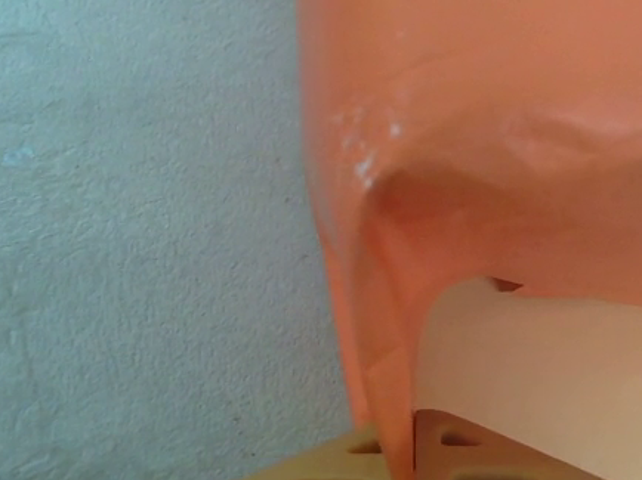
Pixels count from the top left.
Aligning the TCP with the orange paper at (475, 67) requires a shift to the right.
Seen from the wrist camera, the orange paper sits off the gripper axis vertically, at five centimetres up.
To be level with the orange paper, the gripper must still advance five centimetres.
